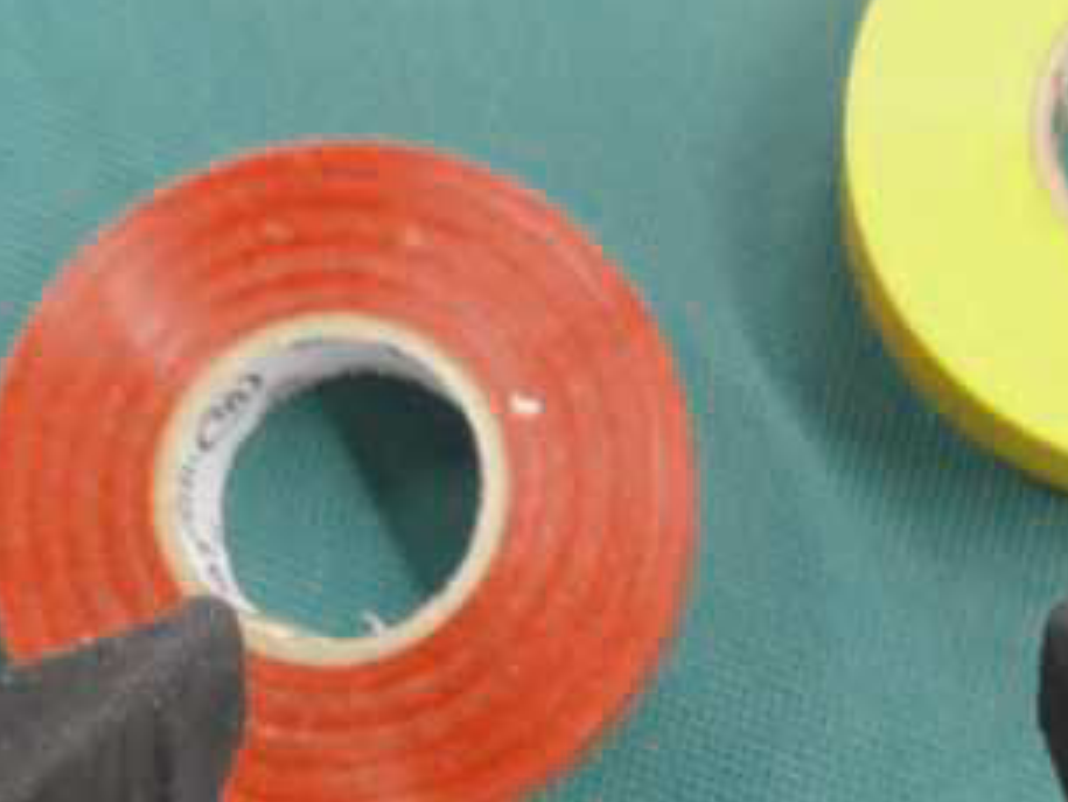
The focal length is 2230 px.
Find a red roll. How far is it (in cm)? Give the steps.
Position in the image: (288, 267)
Edges: (81, 256), (613, 716)
Size in the image = √((613 - 81)² + (716 - 256)²) = 703 px
True size ≈ 7.4 cm
Distance from the camera = focal length × true size / size in the image = 2230 × 7.4 / 703 = 23.5 cm
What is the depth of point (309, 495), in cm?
24.9
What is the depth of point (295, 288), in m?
0.23
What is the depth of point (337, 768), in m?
0.23
